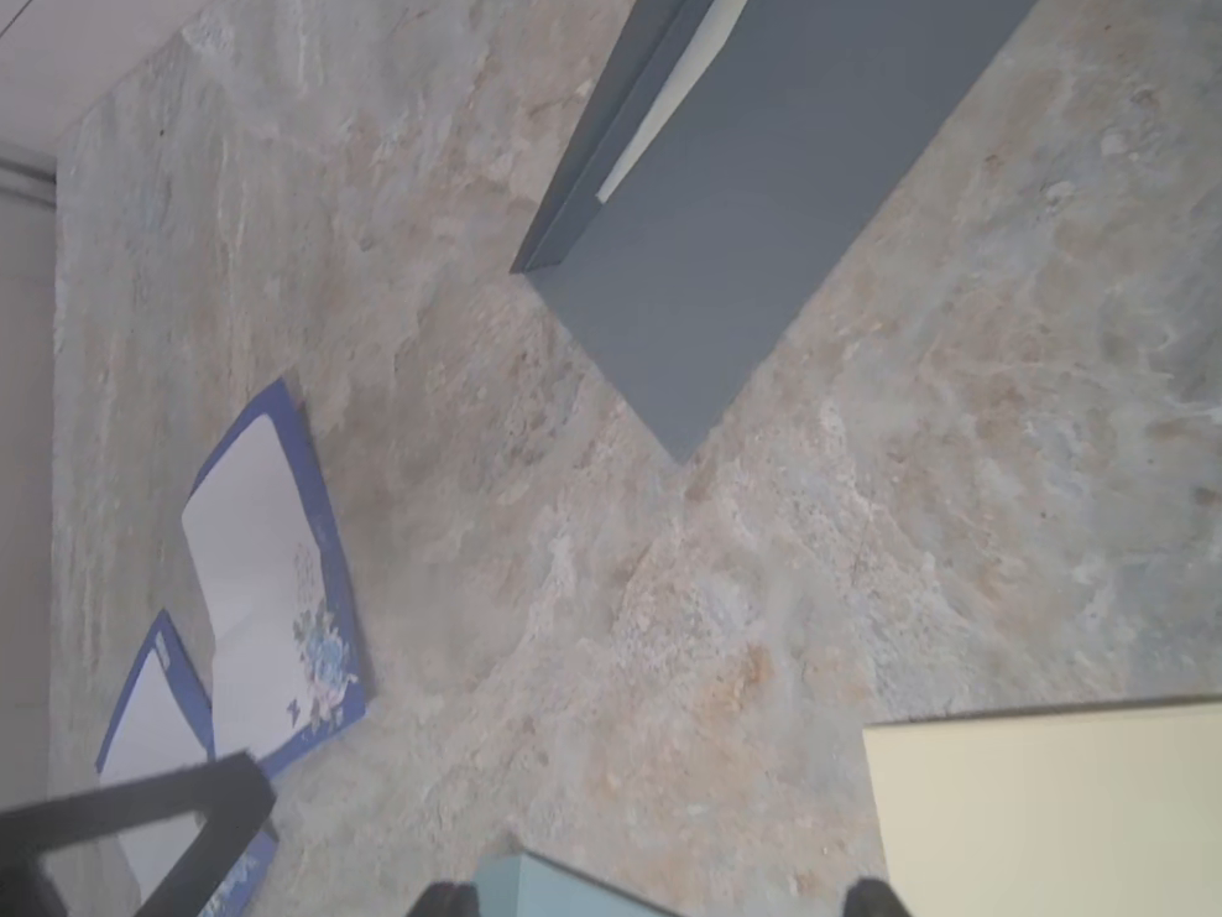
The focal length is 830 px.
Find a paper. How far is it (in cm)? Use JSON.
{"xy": [262, 542], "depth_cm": 44.5}
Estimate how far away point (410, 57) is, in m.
0.402
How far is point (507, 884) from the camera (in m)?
0.330
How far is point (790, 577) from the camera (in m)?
0.271
